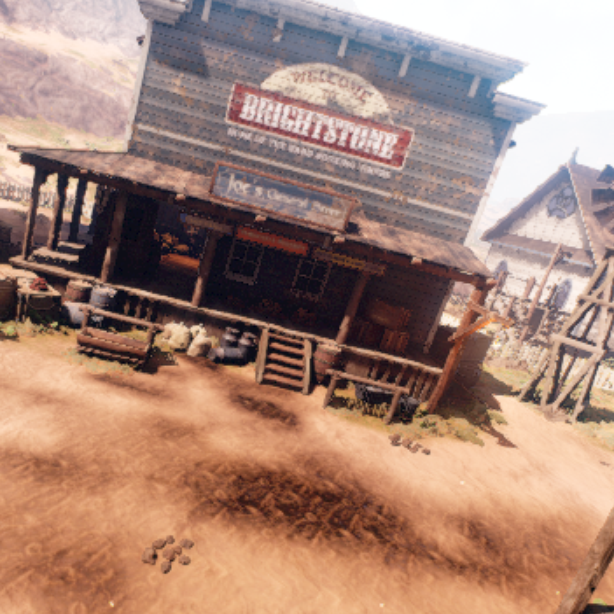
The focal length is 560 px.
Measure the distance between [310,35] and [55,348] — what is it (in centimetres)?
1031

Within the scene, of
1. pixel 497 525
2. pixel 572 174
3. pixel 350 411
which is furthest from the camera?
pixel 572 174

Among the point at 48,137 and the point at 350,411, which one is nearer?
the point at 350,411

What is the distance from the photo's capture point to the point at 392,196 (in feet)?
54.1

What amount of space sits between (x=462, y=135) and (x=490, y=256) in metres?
27.4

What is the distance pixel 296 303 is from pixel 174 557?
36.1ft

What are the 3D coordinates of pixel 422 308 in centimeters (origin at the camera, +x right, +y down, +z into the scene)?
(323, 14, 1732)

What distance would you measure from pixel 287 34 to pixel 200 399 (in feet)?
32.5

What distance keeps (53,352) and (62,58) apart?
5236cm

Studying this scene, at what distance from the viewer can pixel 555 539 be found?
405 inches

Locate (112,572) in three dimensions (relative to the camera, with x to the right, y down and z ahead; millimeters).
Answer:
(-2140, 2936, 5670)

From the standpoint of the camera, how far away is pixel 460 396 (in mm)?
17026

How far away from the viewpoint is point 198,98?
15.3 m

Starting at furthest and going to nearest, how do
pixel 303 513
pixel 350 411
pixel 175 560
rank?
pixel 350 411, pixel 303 513, pixel 175 560

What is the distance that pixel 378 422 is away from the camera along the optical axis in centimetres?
1333

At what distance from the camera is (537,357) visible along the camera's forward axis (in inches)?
1131

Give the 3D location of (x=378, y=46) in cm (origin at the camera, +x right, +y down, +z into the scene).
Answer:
(166, -660, 1557)

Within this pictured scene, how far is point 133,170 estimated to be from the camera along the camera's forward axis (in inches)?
552

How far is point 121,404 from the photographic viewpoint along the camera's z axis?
9838 millimetres

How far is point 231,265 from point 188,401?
20.8 feet

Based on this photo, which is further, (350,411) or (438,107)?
(438,107)

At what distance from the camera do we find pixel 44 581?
522cm

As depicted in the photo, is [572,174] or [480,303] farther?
[572,174]
